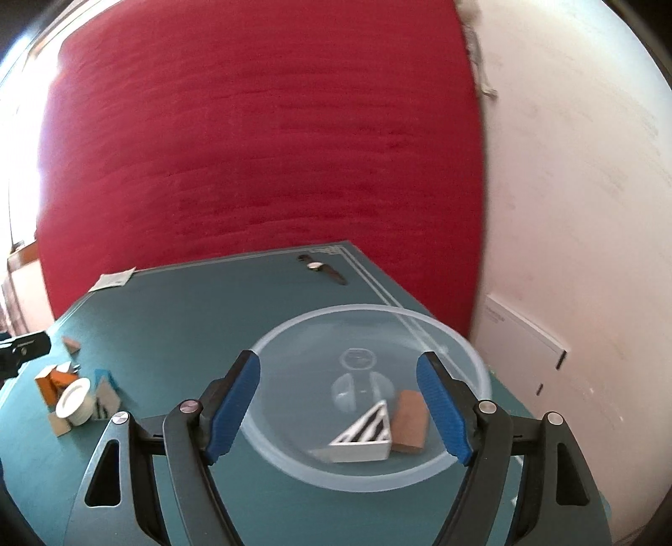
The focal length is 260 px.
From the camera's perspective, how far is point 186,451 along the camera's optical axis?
1.92 inches

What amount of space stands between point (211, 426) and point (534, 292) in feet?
2.675

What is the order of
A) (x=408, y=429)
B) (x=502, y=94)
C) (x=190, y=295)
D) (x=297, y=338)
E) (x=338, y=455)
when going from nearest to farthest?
(x=338, y=455) < (x=408, y=429) < (x=297, y=338) < (x=190, y=295) < (x=502, y=94)

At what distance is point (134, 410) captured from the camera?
0.186m

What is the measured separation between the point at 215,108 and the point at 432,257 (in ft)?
2.460

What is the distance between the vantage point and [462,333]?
2.915ft

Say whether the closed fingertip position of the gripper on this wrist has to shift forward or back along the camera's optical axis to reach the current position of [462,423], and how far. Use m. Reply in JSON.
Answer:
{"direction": "back", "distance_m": 0.065}

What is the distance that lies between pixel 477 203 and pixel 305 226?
1.795 feet

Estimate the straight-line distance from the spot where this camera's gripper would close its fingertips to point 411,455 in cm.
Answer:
10.8

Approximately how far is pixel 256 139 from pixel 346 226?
13.05 inches

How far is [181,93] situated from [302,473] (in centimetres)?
81.3

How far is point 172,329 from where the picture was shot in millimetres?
329

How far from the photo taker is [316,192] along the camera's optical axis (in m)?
0.628

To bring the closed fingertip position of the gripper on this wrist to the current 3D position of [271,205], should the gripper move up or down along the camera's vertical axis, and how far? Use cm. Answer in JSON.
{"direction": "up", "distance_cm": 24.1}

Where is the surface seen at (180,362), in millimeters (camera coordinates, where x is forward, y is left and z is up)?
(265, 190, -93)

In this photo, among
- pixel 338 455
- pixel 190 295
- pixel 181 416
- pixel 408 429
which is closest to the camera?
pixel 181 416

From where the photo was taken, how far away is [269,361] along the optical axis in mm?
246

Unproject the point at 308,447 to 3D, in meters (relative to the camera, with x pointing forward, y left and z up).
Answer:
(0.176, 0.023, -0.128)

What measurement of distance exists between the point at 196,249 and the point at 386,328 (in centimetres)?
56.3

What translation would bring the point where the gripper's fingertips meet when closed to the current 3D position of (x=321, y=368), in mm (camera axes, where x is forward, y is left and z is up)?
(128, 17, -49)

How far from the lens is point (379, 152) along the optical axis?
613mm

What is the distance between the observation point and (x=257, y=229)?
0.634 metres

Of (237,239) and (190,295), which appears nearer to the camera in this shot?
(190,295)

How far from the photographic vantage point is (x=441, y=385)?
84 millimetres

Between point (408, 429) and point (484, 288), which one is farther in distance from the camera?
point (484, 288)

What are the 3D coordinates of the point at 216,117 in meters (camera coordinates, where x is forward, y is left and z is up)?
(0.506, 0.309, 0.430)

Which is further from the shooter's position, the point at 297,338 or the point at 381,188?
the point at 381,188
